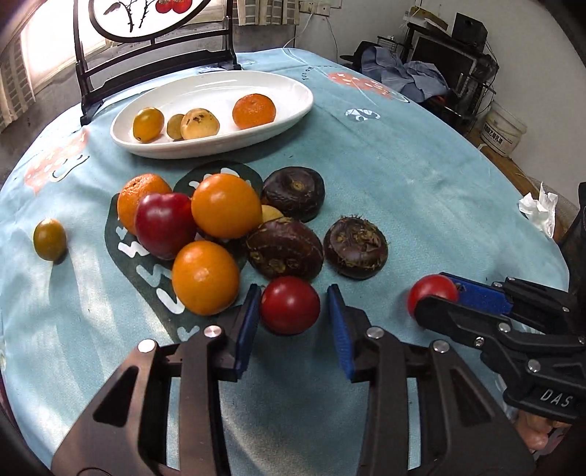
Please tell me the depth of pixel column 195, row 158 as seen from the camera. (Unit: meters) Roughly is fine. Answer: 0.19 meters
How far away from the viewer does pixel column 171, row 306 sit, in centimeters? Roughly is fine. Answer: 12 centimeters
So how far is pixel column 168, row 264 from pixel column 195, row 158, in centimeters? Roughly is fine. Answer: 11 centimeters
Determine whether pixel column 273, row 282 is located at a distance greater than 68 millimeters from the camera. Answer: Yes
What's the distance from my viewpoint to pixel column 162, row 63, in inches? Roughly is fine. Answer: 13 inches
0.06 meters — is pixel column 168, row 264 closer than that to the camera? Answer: No
